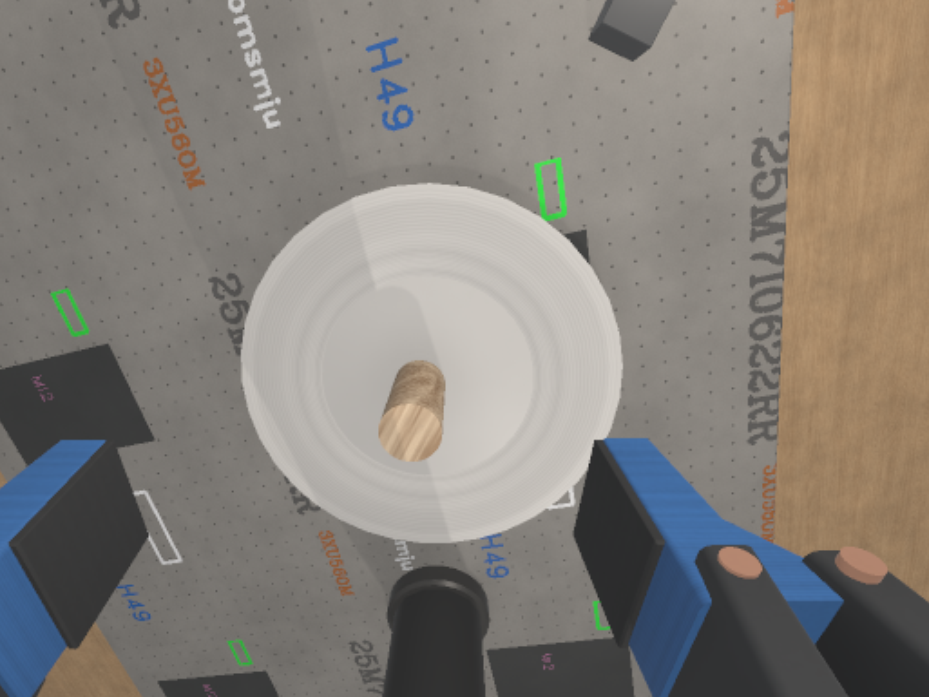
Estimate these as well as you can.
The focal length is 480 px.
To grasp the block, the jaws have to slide right.
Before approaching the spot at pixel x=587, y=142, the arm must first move 117 mm to the right and 53 mm up.
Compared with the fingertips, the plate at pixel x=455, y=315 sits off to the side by 42 mm to the right.
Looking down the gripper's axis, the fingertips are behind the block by 232 mm.
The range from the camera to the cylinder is 273 mm.
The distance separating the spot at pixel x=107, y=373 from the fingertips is 365 mm.
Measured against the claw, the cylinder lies right.
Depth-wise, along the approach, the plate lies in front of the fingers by 243 mm.
